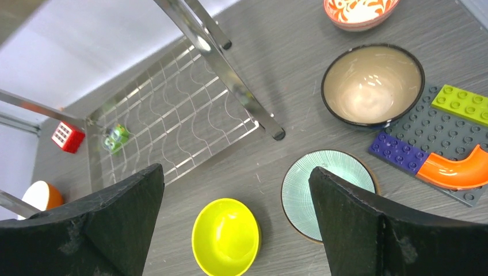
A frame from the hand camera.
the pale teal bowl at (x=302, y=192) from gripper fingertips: 22.2 centimeters.
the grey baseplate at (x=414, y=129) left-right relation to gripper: Right.
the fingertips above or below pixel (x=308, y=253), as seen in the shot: Above.
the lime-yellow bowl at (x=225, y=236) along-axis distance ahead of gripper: 6.0 centimeters.
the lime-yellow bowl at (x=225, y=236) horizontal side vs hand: Left.
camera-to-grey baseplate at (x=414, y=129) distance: 33.5 centimeters.
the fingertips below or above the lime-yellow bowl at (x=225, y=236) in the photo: Above.
